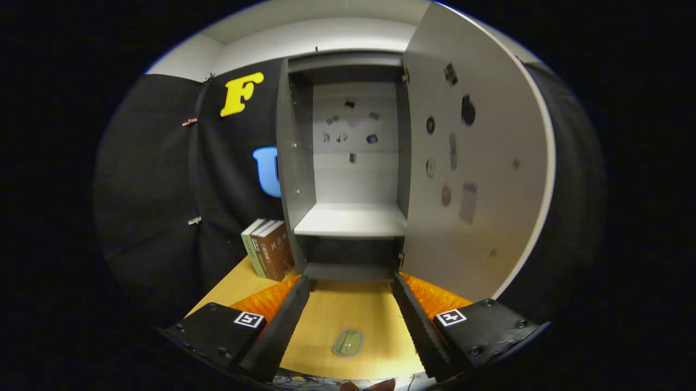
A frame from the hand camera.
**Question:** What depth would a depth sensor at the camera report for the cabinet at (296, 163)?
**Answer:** Approx. 51.3 centimetres

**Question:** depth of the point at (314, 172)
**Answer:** Approx. 71.4 centimetres

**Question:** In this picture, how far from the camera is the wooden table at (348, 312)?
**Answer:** Approx. 48.0 centimetres

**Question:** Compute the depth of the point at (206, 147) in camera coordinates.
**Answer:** Approx. 63.5 centimetres

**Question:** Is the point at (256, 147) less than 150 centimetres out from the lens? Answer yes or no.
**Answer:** Yes

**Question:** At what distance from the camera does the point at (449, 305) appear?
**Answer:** Approx. 8.1 centimetres

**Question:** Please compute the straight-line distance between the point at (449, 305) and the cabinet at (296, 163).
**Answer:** Approx. 53.4 centimetres

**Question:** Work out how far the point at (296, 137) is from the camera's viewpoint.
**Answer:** Approx. 48.8 centimetres

